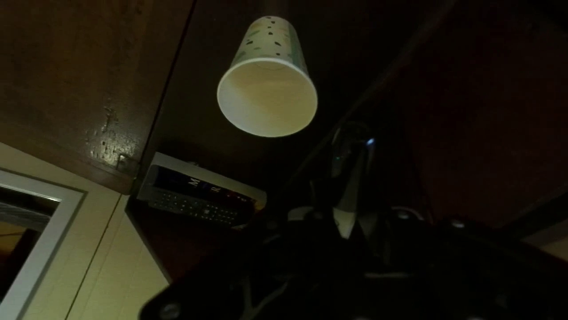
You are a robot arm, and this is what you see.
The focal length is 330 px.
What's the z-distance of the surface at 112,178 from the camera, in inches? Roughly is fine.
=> The surface at 112,178 sits about 22 in away.
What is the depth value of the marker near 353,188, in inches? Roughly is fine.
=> Roughly 6 in.
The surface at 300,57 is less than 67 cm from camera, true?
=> yes
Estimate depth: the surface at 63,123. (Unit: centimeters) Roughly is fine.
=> 48 cm or so.
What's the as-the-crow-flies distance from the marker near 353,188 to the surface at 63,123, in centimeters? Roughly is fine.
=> Roughly 49 cm in a straight line.
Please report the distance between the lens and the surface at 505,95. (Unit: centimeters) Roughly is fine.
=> It's about 24 cm away.
